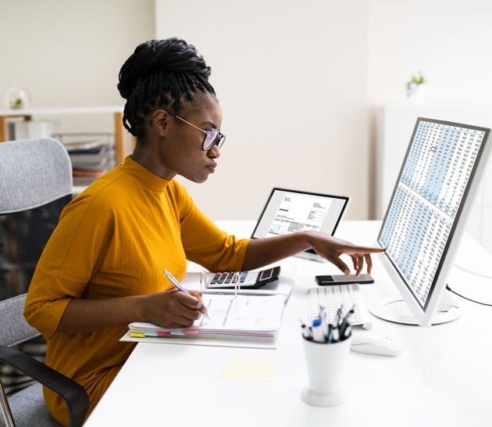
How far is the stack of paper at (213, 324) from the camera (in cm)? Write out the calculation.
Opposite edges: (129, 325), (279, 328)
Actual size parallel to the image plane ≈ 30.6 cm
Size in pixels = √((279 - 129)² + (328 - 325)²) = 150 px
Focal length ≈ 610 px
Distance from the camera = focal length × actual size / size in pixels = 610 × 30.6 / 150 = 124.4 cm
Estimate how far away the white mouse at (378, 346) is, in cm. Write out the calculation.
Opposite edges: (350, 342), (401, 347)
Actual size parallel to the image plane ≈ 9.5 cm
Size in pixels = √((401 - 350)² + (347 - 342)²) = 51 px
Distance from the camera = focal length × actual size / size in pixels = 610 × 9.5 / 51 = 113.6 cm
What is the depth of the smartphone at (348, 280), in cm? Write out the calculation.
Opposite edges: (315, 280), (373, 279)
Actual size parallel to the image plane ≈ 15.2 cm
Size in pixels = √((373 - 315)² + (280 - 279)²) = 58 px
Distance from the camera = focal length × actual size / size in pixels = 610 × 15.2 / 58 = 159.9 cm
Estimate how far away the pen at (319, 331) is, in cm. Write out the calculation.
Opposite edges: (318, 317), (320, 342)
Actual size parallel to the image plane ≈ 3.9 cm
Size in pixels = √((320 - 318)² + (342 - 317)²) = 25 px
Distance from the camera = focal length × actual size / size in pixels = 610 × 3.9 / 25 = 95.2 cm
